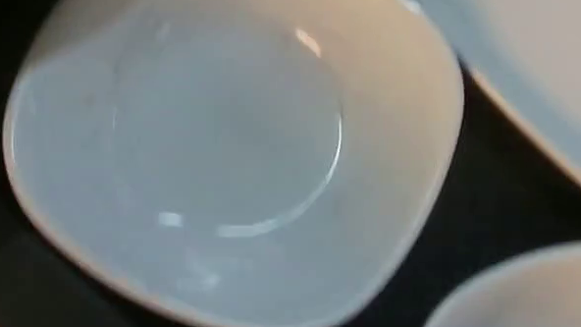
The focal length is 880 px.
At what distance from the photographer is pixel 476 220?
0.298 metres

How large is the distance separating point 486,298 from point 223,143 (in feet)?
0.318

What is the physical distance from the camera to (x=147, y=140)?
0.276 m

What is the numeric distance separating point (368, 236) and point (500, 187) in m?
0.056

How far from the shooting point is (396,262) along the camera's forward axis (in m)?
0.271

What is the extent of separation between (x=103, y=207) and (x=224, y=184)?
0.038 meters

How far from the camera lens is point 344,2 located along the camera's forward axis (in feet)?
0.935

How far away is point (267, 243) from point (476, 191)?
7.6 cm

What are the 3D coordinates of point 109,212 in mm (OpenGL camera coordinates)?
(-53, -14, -263)

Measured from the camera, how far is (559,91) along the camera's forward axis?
0.310 meters

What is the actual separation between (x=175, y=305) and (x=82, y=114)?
0.205 ft

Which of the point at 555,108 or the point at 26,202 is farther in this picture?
the point at 555,108

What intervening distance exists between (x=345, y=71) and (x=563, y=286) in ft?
0.332

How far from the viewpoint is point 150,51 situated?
0.278 metres

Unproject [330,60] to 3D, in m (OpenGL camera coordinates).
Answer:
(0.013, 0.034, -0.291)

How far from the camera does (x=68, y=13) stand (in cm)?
26.3

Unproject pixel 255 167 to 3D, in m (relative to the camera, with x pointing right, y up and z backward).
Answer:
(-0.011, -0.001, -0.283)

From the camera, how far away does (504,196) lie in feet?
0.988

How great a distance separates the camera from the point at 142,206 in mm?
271
